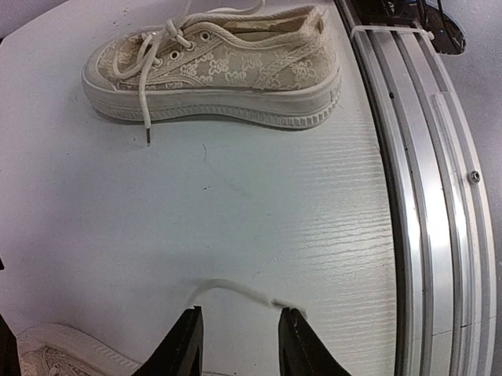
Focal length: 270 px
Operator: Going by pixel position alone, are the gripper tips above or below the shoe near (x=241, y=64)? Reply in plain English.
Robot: The gripper tips appear below the shoe near (x=241, y=64) in the image.
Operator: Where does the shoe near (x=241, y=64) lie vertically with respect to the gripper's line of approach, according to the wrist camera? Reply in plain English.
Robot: Around 87 millimeters up, I think.
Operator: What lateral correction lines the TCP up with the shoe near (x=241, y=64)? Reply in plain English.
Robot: About 3 millimeters left.
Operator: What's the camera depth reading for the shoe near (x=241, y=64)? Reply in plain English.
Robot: Looks like 175 millimeters.
